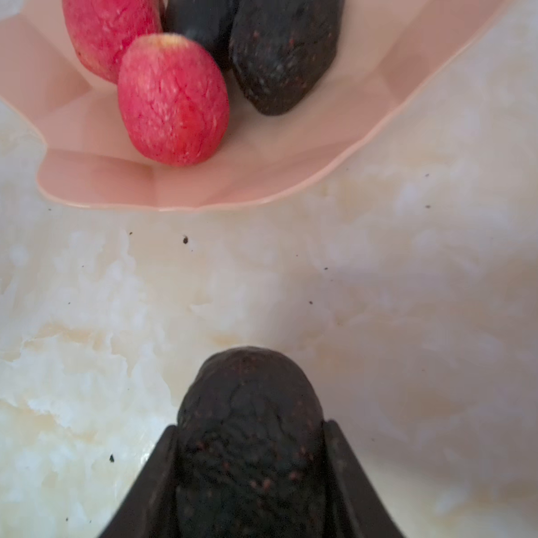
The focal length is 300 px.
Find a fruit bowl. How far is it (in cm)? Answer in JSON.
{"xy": [400, 40], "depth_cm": 13.7}
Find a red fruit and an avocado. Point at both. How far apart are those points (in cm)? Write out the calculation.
Red fruit: at (173, 96), depth: about 12.9 cm
Avocado: at (283, 41), depth: about 13.5 cm
Gap across the image: about 5.4 cm
Depth gap = 13.5 - 12.9 = 0.6 cm
Distance = sqrt(gap across the image^2 + depth gap^2) = sqrt(5.4^2 + 0.6^2) = 5.4 cm
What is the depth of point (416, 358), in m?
0.145
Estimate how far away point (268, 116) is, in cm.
17.1
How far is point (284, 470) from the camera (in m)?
0.073
